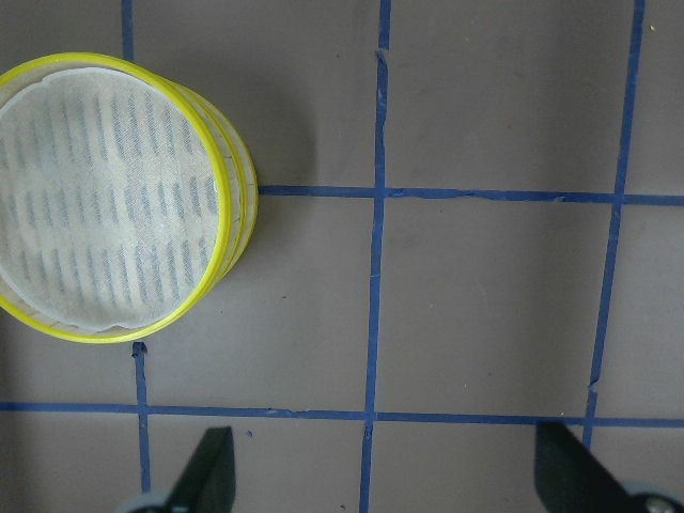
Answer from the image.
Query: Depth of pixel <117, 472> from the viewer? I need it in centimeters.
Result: Around 54.6 cm
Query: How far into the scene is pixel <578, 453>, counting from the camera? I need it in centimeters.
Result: Around 12.3 cm
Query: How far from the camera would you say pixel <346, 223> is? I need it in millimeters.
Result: Around 495 mm
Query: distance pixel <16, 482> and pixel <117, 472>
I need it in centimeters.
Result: Around 11.6 cm
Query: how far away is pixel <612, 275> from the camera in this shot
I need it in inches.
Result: Around 19.7 in
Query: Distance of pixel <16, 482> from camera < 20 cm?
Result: Nope
